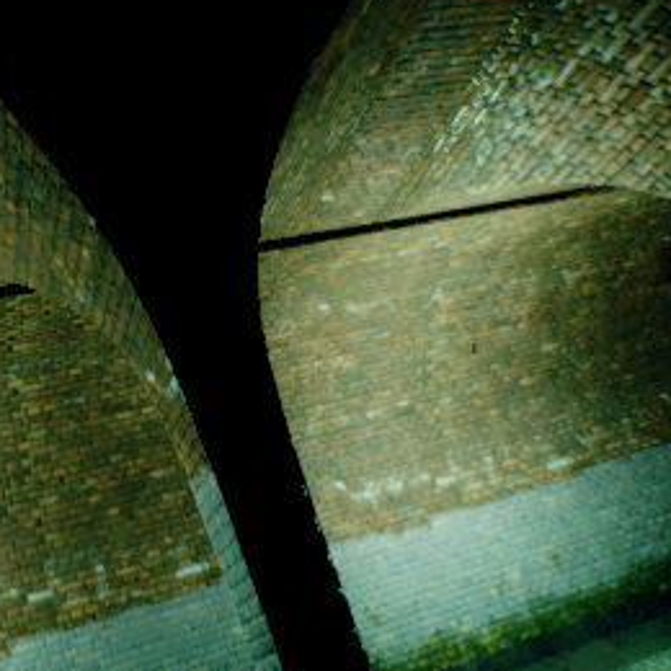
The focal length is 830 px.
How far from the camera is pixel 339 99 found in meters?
6.06

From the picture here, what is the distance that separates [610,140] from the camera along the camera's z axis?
7299mm

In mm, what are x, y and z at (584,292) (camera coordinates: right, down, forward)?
(3059, -511, 11468)

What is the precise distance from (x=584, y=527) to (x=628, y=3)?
6586mm

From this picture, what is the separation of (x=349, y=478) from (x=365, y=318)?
1895 millimetres

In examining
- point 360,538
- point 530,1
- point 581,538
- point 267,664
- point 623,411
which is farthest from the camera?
point 623,411

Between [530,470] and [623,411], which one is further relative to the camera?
[623,411]

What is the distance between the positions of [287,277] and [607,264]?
4.92 metres

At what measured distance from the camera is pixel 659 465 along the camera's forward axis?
1169 cm

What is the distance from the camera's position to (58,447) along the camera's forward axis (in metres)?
8.29

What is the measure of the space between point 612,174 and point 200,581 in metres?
5.58

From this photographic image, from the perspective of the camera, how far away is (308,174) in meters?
6.86

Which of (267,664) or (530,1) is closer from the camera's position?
(267,664)

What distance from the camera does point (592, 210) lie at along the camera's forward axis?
9.95 meters

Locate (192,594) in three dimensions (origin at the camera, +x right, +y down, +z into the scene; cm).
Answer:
(-157, 280, 863)

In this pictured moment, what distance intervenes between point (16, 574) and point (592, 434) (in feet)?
24.5

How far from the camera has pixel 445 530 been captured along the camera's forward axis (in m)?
10.1

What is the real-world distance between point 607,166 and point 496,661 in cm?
542

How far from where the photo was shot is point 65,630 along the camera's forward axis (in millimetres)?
7964

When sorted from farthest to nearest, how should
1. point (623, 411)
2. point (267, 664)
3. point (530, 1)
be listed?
point (623, 411) > point (530, 1) > point (267, 664)

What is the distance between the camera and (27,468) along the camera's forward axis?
8147 millimetres

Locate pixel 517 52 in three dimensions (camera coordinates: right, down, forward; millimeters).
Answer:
(1267, -2076, 6616)
